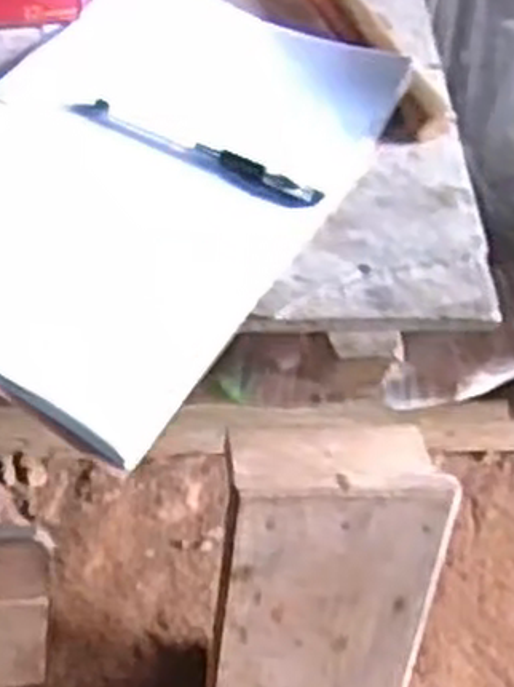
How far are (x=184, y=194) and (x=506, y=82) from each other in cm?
37.1

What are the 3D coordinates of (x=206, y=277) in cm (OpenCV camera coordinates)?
(-2.8, -3.6, 61.6)

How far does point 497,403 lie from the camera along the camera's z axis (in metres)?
1.442

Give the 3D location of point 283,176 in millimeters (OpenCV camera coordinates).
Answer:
(14, -96, 652)

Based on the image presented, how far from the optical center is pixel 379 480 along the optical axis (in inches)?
42.22

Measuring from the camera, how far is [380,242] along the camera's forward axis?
0.646m

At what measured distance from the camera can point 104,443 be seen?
55.4cm

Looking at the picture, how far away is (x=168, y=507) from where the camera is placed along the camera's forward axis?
1.472 meters

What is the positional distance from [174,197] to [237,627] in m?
0.639

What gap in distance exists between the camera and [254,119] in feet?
2.247

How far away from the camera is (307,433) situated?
1167 mm

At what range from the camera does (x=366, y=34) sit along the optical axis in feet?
2.391

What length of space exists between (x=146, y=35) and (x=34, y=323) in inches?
9.15

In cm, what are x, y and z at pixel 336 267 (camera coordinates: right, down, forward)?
(4.3, -4.2, 63.0)

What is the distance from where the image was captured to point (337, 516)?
1074 millimetres

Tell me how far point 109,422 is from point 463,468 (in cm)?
107.4

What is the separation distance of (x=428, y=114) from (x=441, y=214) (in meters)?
0.072

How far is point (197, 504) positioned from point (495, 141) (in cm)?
72.1
